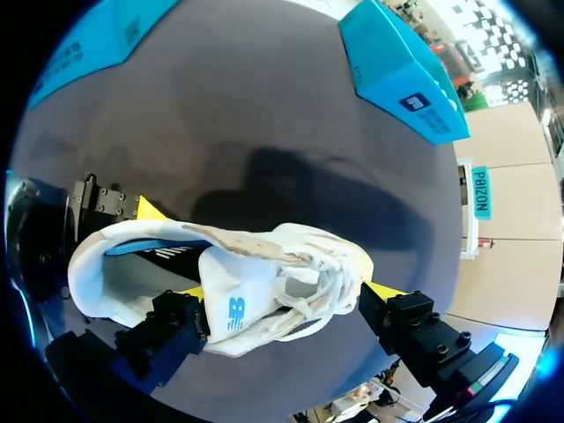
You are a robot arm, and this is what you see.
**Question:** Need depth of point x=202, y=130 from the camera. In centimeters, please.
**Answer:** 17.4 centimeters.

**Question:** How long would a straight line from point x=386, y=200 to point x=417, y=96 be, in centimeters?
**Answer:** 21.7 centimeters.

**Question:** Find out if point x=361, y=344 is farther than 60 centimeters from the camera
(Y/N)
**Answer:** N.

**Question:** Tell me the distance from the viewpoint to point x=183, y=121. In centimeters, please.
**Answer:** 16.3 centimeters.

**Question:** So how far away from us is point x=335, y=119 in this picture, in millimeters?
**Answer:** 252 millimeters.

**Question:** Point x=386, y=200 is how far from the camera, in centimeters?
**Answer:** 29.7 centimeters.

